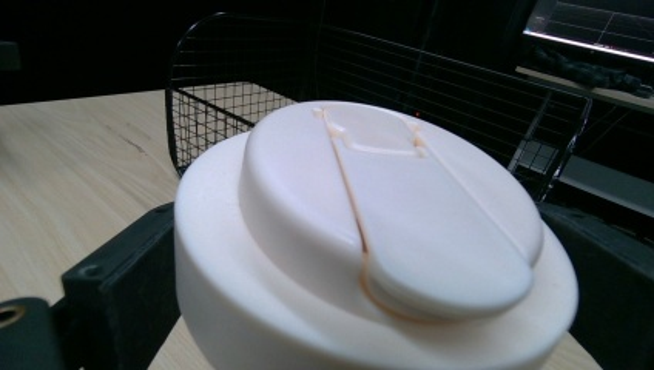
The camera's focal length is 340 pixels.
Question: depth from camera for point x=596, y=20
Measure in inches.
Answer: 57.2

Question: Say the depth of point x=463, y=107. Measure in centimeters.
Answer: 167.9

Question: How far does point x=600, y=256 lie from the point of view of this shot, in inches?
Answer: 2.7

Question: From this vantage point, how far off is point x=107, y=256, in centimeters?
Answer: 6.2

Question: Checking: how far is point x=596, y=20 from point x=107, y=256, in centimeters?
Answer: 198.7

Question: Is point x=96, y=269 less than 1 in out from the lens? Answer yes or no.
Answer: No

